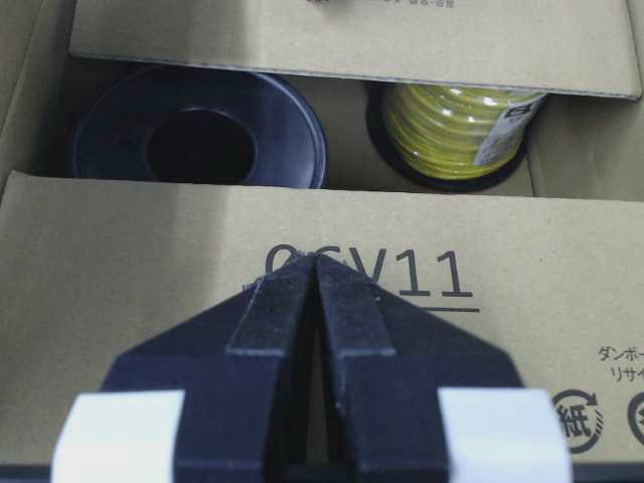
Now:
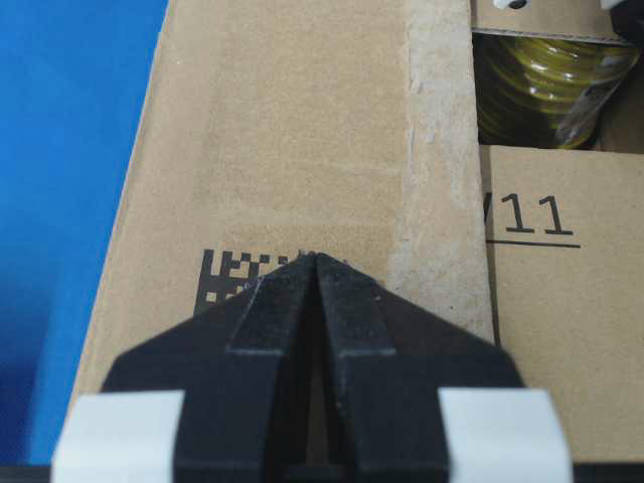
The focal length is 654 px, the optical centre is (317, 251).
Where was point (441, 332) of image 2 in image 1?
on the gripper
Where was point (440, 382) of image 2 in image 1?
on the gripper
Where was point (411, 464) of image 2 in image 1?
on the gripper
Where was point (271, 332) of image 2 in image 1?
on the gripper
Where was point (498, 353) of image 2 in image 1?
on the gripper
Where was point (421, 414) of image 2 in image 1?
on the gripper
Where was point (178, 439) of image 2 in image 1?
on the gripper
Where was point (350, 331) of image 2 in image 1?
on the gripper
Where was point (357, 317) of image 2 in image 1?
on the gripper
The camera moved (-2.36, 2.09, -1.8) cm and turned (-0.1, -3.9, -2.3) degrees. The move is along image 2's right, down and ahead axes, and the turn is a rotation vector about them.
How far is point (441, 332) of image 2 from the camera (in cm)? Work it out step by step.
Same point in image 1: it moves with the camera, so can't triangulate
Depth: about 10.4 cm
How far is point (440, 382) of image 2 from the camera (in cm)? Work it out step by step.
Same point in image 1: it moves with the camera, so can't triangulate
Depth: about 8.7 cm
